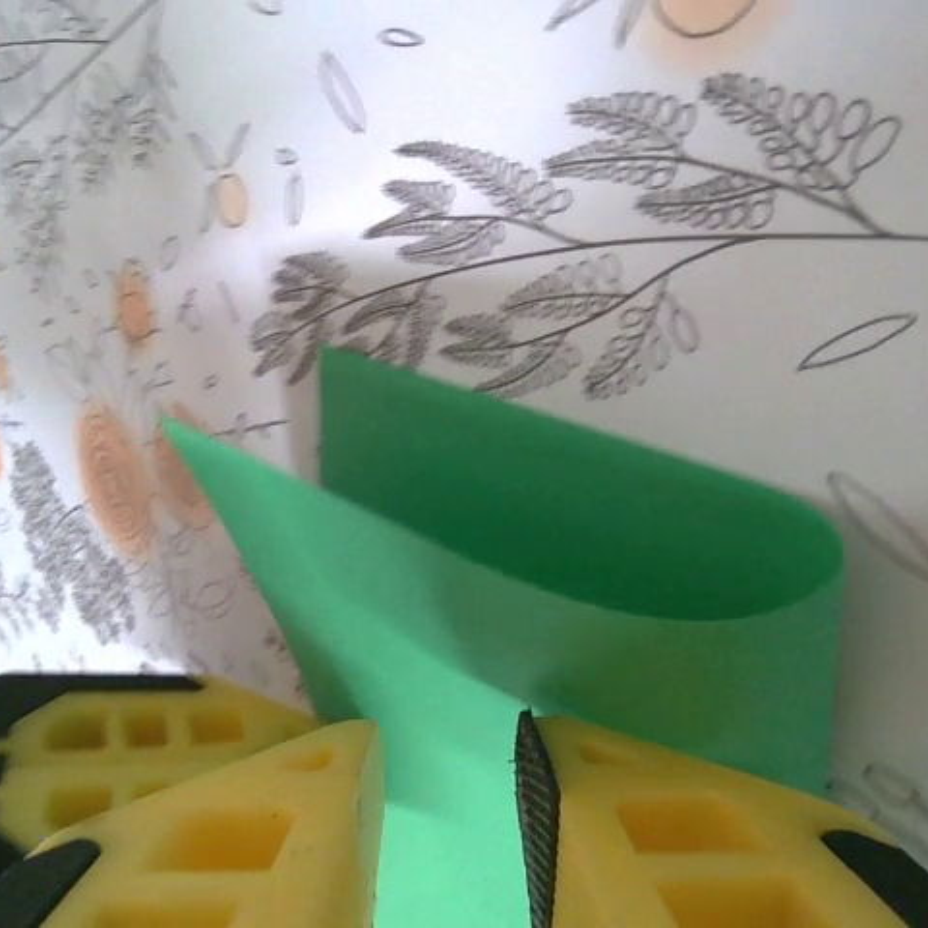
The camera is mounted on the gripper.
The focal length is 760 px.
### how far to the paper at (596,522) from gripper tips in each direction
Right by 1.8cm, up by 2.3cm and forward by 1.6cm

